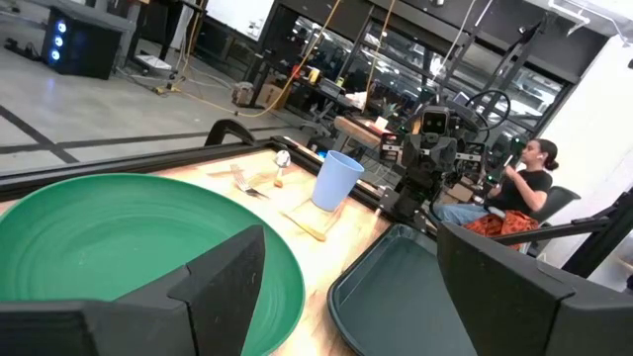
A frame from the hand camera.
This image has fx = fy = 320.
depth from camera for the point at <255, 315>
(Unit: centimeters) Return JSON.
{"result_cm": 30.7}
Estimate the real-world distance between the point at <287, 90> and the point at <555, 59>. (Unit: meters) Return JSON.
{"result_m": 3.976}
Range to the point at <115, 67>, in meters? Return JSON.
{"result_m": 3.935}
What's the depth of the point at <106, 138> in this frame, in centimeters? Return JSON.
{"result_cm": 253.3}
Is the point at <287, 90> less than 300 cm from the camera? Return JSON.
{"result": false}
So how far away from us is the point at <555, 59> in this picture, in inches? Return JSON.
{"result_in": 173.0}
